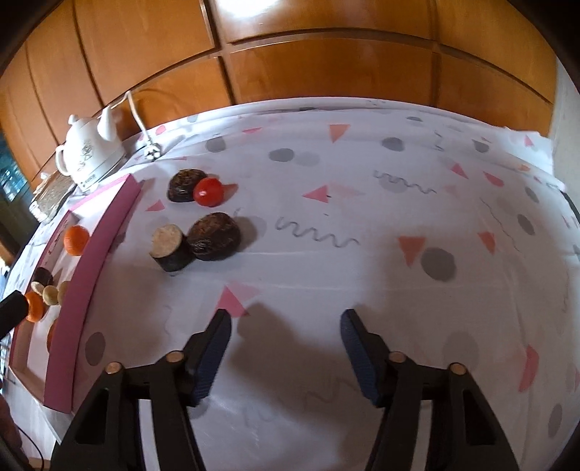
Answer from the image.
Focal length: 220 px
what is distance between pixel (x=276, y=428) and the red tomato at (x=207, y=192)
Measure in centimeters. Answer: 19.3
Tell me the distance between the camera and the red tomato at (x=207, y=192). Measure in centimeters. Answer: 19.5
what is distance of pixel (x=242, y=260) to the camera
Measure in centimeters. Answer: 16.0
